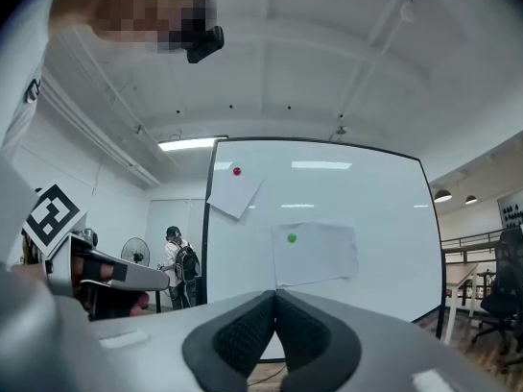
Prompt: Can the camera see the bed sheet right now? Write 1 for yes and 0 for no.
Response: 0

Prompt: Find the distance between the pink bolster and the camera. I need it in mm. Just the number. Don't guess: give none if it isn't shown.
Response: none

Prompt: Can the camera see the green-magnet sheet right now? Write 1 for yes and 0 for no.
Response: 1

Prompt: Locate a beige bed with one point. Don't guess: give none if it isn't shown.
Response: none

